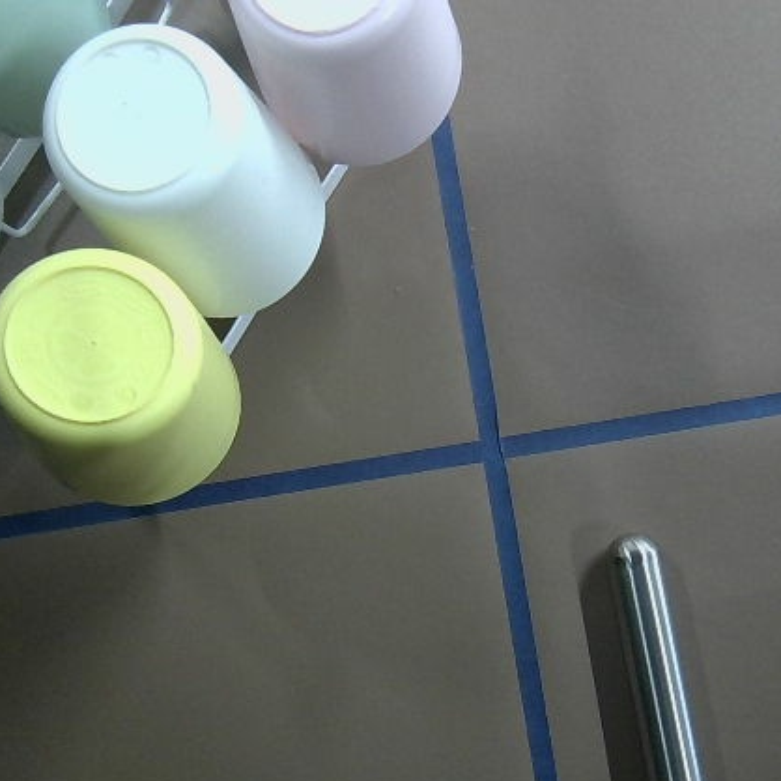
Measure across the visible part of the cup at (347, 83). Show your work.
True size ~ 7.0 cm
Endpoints: (258, 83), (458, 83)
Apparent size = 458 - 258 = 200 px
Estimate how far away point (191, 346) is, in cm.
24.2
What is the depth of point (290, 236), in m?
0.292
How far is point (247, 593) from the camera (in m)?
0.387
